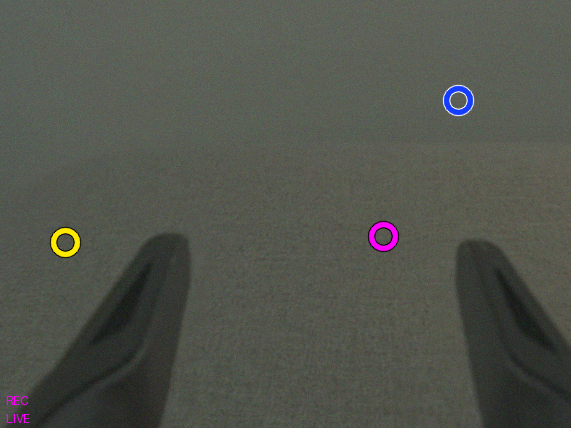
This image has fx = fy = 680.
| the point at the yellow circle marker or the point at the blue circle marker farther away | the point at the blue circle marker |
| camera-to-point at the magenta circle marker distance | 0.38 m |
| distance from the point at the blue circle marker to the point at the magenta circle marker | 0.52 m |
